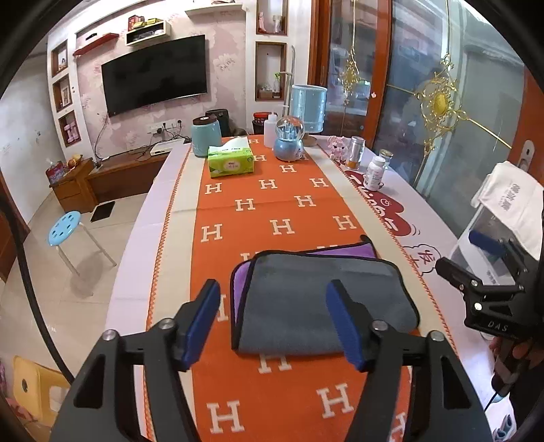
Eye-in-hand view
distance from camera to the green tissue box near (231, 161)?
=> roughly 57.3 cm
Depth of the point at (90, 243) from the viewer?
=> roughly 134.6 cm
Of the snow globe near (289, 138) and the point at (308, 233), which is a longer way from the camera?
=> the snow globe near (289, 138)
Quick one: depth of the blue lamp near (307, 108)?
=> roughly 67.8 cm
How far back from the lens is the orange H-pattern runner near (268, 203)?
=> roughly 51.1 cm
What is the depth value of the point at (411, 267)?
=> roughly 37.2 cm
At what distance from the camera does the blue jar near (206, 134) appear?
=> roughly 64.3 cm
